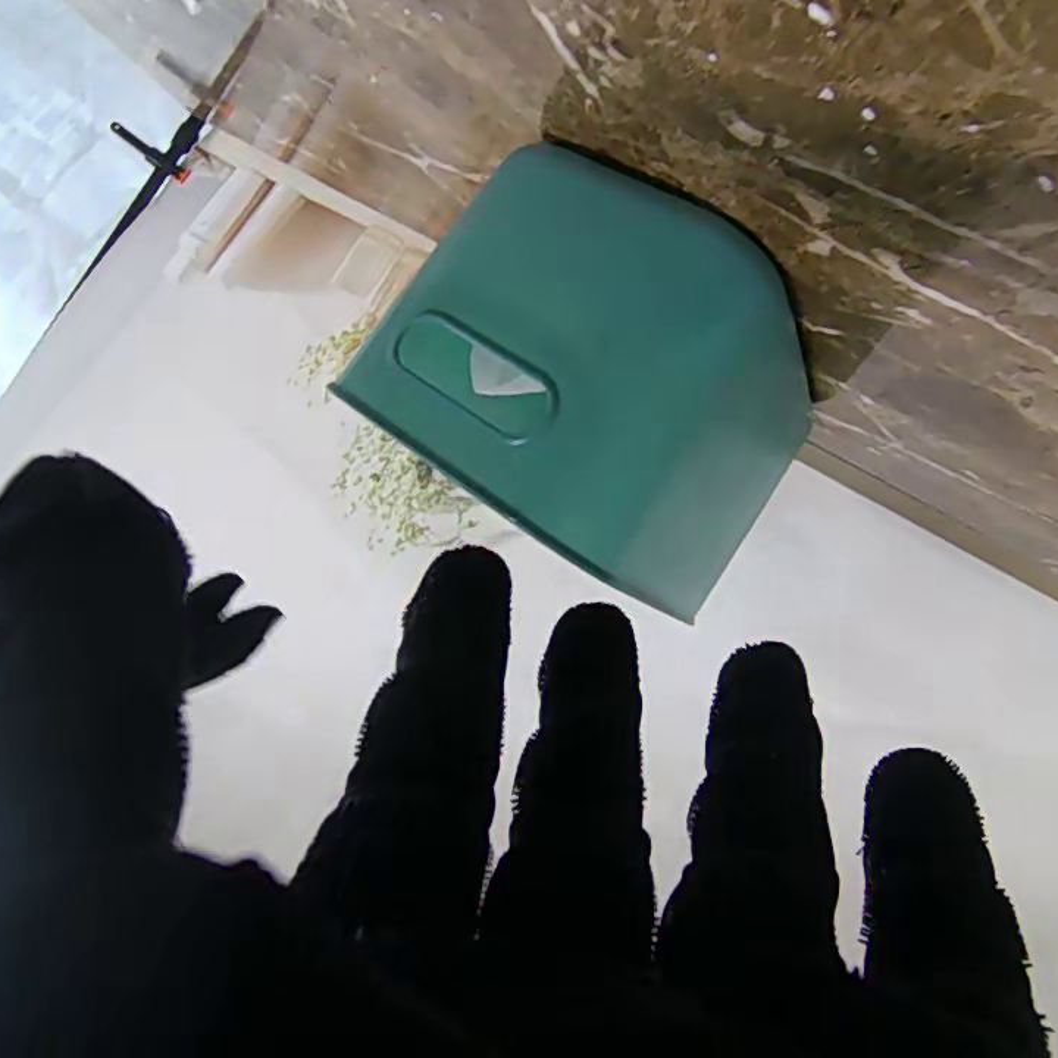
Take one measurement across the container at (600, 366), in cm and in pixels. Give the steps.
True size ≈ 14.3 cm
Edges: (502, 516), (710, 212)
Size in the image = √((710 - 502)² + (516 - 212)²) = 368 px
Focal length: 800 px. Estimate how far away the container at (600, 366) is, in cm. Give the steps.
Distance from the camera = focal length × true size / size in the image = 800 × 14.3 / 368 = 31.1 cm
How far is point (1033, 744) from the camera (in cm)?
52.8
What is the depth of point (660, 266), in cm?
31.0
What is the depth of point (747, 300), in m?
0.316
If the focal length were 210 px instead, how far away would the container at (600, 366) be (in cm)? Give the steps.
Distance from the camera = focal length × true size / size in the image = 210 × 14.3 / 368 = 8.2 cm
